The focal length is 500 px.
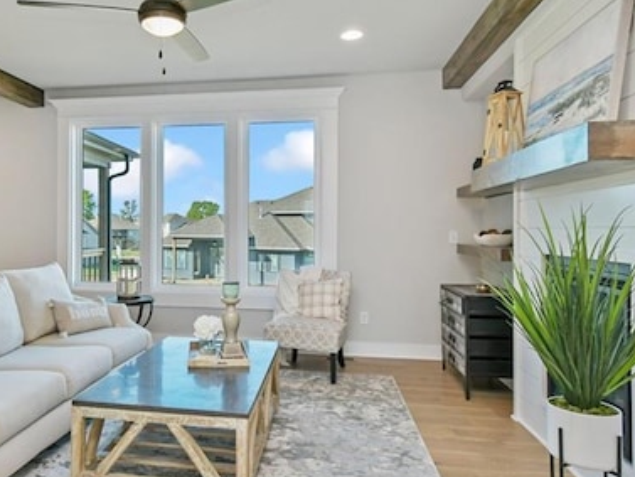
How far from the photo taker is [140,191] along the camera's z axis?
4.96 meters

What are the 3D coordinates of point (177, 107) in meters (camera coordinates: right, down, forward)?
(-1.41, -1.32, 4.89)

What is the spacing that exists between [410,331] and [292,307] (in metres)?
1.17

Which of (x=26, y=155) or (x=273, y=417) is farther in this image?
(x=26, y=155)

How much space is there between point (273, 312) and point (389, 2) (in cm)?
286

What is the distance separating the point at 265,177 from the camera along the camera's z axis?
16.3 feet

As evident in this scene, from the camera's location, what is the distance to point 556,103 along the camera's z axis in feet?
9.22

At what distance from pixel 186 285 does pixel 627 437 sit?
12.3 ft

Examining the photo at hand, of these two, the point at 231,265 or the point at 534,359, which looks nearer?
the point at 534,359

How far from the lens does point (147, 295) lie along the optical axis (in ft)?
16.0

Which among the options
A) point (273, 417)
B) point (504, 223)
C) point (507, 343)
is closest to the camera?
point (273, 417)

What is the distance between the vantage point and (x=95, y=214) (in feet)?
16.7

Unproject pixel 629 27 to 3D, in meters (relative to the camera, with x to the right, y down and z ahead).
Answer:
(1.23, -0.86, 2.29)

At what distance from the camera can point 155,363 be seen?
104 inches

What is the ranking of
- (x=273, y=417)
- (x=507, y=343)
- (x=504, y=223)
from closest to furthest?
1. (x=273, y=417)
2. (x=507, y=343)
3. (x=504, y=223)

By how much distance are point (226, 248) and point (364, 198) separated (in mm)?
1418

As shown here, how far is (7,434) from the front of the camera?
1951mm

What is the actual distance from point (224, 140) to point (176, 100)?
2.08 ft

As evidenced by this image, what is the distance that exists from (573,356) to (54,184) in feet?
15.8

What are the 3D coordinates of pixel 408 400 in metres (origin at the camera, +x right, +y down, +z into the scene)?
(0.60, 1.13, 3.67)

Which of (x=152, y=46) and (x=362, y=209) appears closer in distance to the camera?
(x=152, y=46)

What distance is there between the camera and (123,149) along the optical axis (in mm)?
5008

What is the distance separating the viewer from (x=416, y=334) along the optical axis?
490 centimetres
